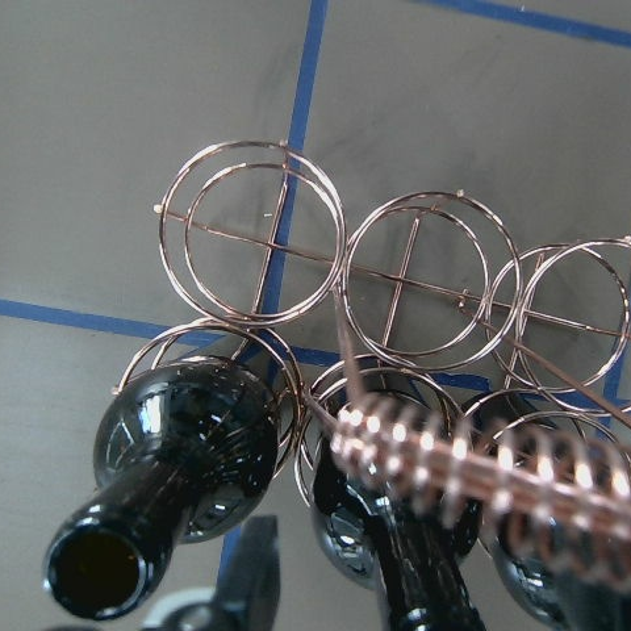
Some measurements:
how much further does the gripper need to advance to be level with the wine basket seen at (406, 276)
Answer: 244mm
How far above or below the gripper's pointing line does the wine basket seen at (406, 276) sit in the in-hand camera?
Answer: Up 62mm
